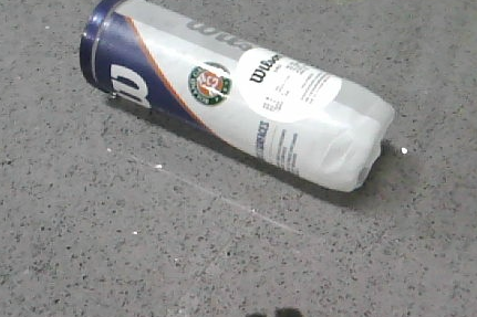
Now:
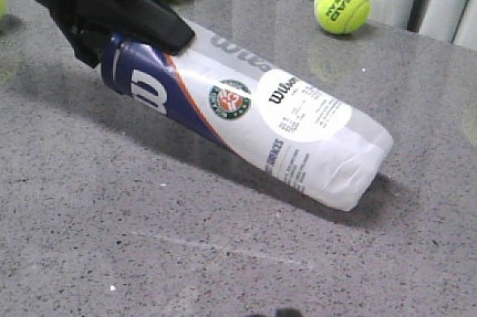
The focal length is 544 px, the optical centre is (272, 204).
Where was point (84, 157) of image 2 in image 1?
[72, 130]
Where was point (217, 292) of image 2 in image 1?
[217, 300]
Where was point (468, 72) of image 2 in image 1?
out of view
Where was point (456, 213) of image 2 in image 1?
[473, 197]
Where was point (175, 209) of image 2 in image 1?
[172, 197]
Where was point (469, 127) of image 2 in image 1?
out of view
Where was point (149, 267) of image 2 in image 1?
[147, 271]
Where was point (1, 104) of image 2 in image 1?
out of view
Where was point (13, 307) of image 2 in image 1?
out of view
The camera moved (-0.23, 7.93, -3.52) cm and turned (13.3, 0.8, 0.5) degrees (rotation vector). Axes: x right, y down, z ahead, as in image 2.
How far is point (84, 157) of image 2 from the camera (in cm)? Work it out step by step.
In image 1: (72, 130)
Lens distortion: small
With the camera's turn undone = (72, 130) rotated by (-13.3, -0.8, -0.5) degrees = (64, 259)
Parallax in y = 259 − 157 = 102 px
Pixels from centre = 259 − 204 = 55 px
Depth = (focal length × move down − pixels from centre × move ahead) ÷ parallax = (544 × 7.93 − 55 × (-3.52)) ÷ 102 = (4313.92 − (-193.6)) ÷ 102 = 4507.52 ÷ 102 = 44.2 cm
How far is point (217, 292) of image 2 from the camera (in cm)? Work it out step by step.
In image 1: (217, 300)
Lens distortion: small
With the camera's turn undone = (217, 300) rotated by (-13.3, -0.8, -0.5) degrees = (206, 439)
Parallax in y = 439 − 292 = 147 px
Pixels from centre = 439 − 204 = 235 px
Depth = (focal length × move down − pixels from centre × move ahead) ÷ parallax = (544 × 7.93 − 235 × (-3.52)) ÷ 147 = (4313.92 − (-827.2)) ÷ 147 = 5141.12 ÷ 147 = 35.0 cm
